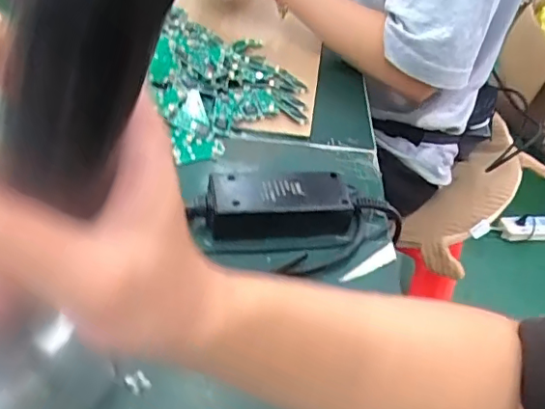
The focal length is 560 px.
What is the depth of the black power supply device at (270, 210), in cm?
46.5
